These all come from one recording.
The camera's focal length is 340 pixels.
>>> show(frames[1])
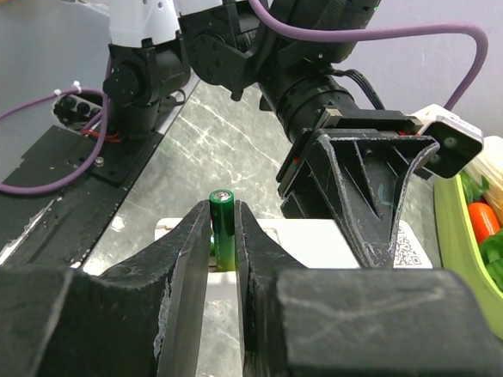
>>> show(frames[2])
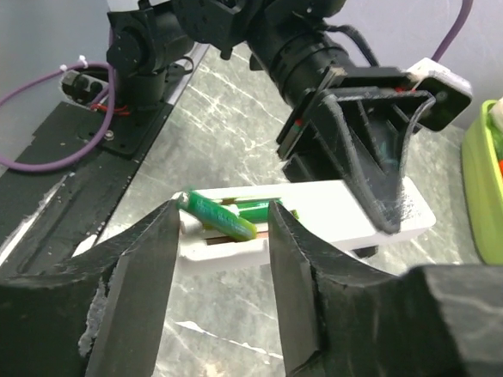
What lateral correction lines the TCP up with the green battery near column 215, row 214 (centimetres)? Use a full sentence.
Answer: The left/right displacement of the green battery near column 215, row 214 relative to the tool tip is 0.3 centimeters to the left.
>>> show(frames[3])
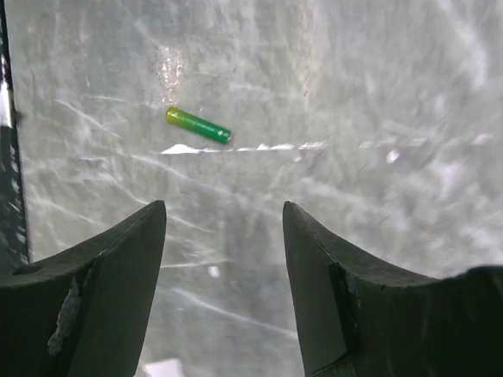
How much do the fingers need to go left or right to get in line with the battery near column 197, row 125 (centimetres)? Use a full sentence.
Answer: In the left-right direction, the battery near column 197, row 125 is displaced from the claw by 1.9 centimeters to the left.
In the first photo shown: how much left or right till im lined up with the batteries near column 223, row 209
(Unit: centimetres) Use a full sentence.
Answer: The side offset from the fingertips to the batteries near column 223, row 209 works out to 0.1 centimeters to the right.
